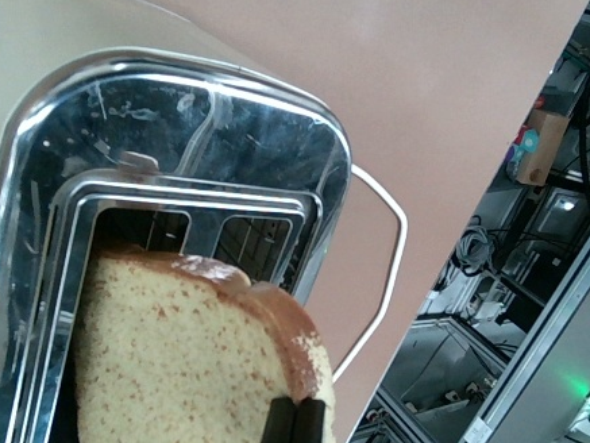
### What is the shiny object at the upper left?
It is a toaster with a shiny metal top.

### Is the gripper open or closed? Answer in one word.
Closed

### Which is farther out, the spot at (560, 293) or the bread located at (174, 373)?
As for the spot at (560, 293) and the bread located at (174, 373), the farther away is the spot at (560, 293).

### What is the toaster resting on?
The toaster is on a pinkish-tan tabletop.

